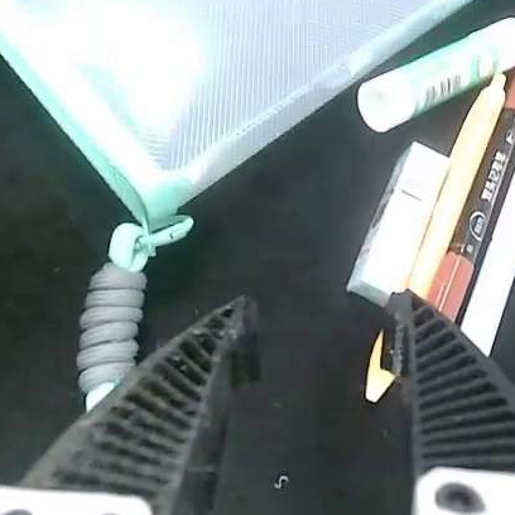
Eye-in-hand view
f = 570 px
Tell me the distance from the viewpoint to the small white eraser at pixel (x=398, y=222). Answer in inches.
7.6

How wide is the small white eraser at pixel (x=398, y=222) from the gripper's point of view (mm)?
18

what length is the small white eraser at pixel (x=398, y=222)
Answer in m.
0.059

